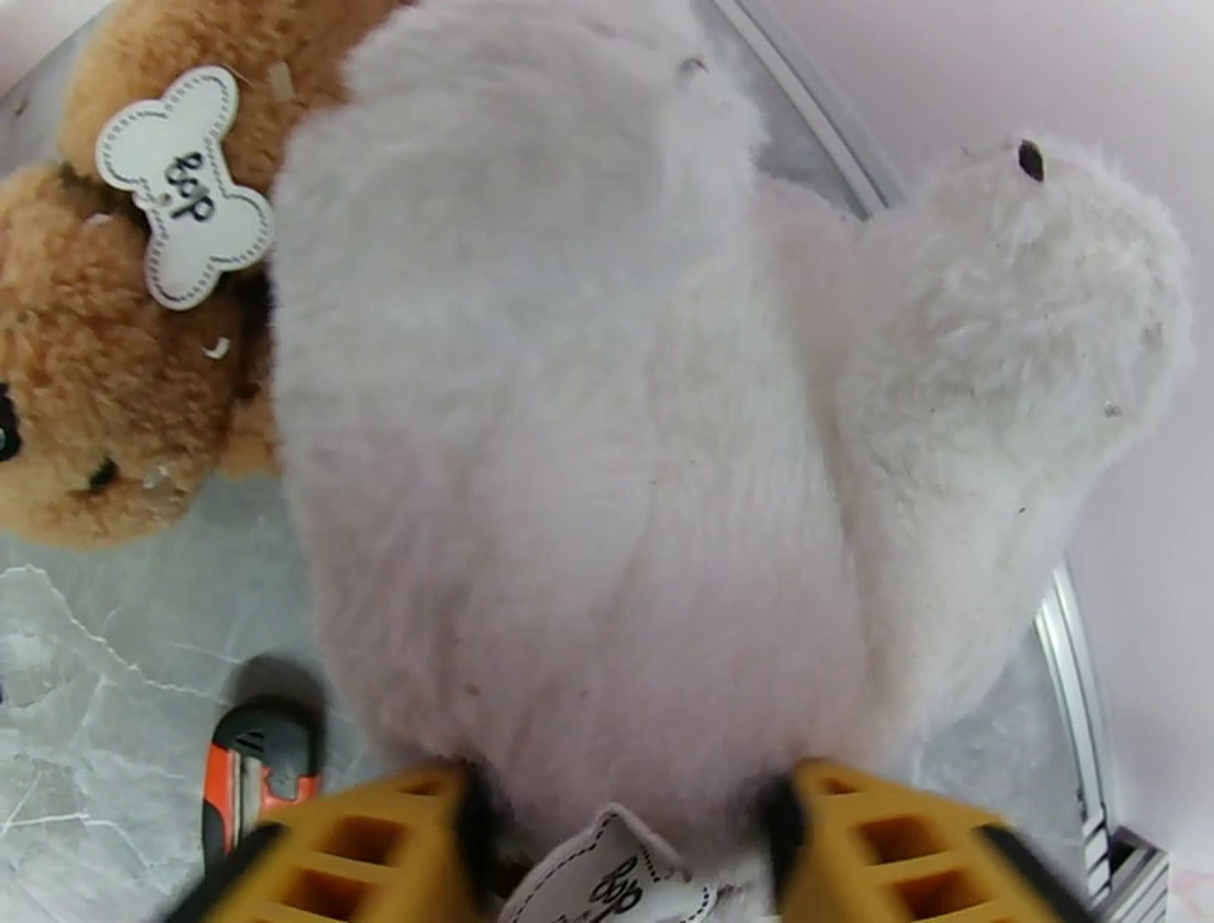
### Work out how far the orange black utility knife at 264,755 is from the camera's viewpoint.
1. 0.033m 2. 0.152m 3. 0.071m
2. 0.152m

